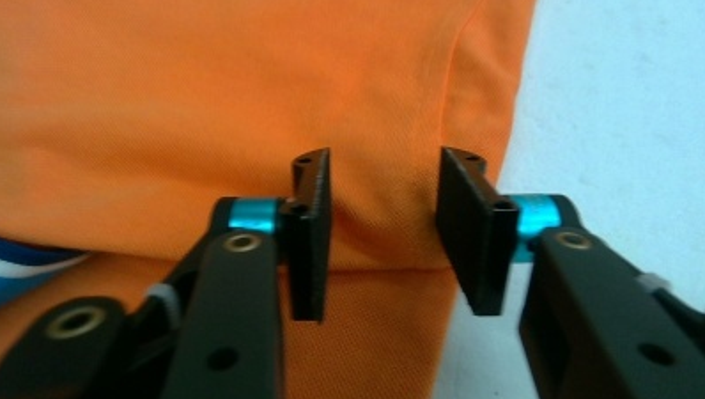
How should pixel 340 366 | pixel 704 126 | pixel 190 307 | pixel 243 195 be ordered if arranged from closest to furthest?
pixel 190 307 → pixel 340 366 → pixel 243 195 → pixel 704 126

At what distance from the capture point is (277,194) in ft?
0.364

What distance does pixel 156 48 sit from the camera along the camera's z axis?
14.4cm

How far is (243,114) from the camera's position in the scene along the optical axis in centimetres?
12.6

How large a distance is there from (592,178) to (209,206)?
0.407 ft

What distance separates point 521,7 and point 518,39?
1.9 cm

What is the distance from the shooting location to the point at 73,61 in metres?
0.140

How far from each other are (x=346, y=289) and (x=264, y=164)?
44 millimetres

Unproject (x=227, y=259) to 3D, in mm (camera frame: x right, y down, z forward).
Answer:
(-22, 11, 69)

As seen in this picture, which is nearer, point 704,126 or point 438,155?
point 438,155

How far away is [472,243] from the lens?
83mm

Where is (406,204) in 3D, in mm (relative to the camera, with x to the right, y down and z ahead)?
(15, 1, 106)

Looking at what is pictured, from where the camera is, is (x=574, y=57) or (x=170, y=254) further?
(x=574, y=57)

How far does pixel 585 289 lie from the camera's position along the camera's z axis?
61 millimetres

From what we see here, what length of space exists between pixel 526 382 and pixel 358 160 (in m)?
0.074

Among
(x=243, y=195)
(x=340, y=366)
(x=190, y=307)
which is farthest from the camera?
(x=243, y=195)

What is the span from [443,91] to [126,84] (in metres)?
0.109

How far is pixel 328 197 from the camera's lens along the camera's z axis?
0.098m

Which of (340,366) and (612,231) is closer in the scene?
(340,366)

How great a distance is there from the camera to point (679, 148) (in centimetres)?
13.7

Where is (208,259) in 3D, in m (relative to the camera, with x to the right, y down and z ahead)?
(-0.026, 0.011, 0.069)

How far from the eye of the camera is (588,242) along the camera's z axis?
72 millimetres

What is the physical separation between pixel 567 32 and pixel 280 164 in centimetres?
14.1
